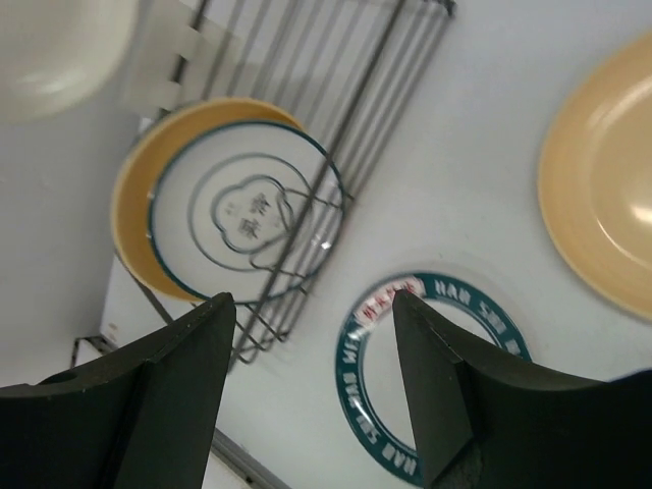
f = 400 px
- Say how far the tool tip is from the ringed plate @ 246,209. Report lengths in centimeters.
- Straight-line range from the fingertips to the ringed plate @ 246,209: 24.1 cm.
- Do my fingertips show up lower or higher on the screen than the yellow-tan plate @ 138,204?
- The fingertips are lower in the shot.
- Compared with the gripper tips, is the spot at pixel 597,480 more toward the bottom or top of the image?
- The spot at pixel 597,480 is closer to the bottom edge than the gripper tips.
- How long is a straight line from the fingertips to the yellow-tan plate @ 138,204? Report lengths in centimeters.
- From the end effector fingertips to the yellow-tan plate @ 138,204 it is 23.2 cm.
